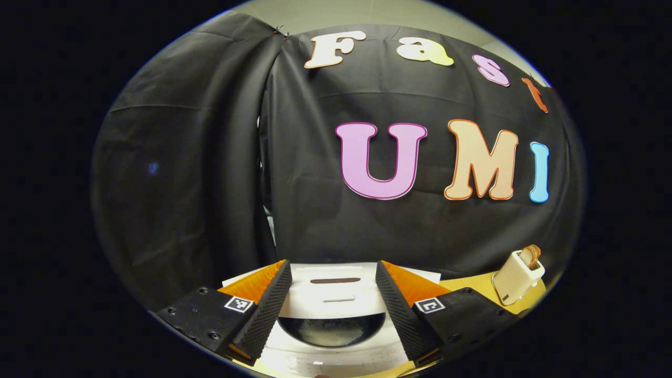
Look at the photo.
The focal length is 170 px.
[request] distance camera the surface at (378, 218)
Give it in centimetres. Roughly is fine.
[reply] The surface at (378, 218) is at a depth of 57 centimetres.
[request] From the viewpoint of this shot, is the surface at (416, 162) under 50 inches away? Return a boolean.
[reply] True
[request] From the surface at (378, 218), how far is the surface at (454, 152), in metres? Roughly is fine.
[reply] In the real scene, the surface at (378, 218) and the surface at (454, 152) are separated by 0.36 metres, point to point.
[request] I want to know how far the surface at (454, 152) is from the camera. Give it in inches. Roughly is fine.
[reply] From where the picture was taken, the surface at (454, 152) is about 16 inches away.
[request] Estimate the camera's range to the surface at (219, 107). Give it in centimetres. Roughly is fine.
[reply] Along the camera's viewing axis, the surface at (219, 107) is 35 centimetres out.
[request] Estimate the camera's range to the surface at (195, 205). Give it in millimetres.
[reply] The estimated depth of the surface at (195, 205) from the camera is 319 millimetres.
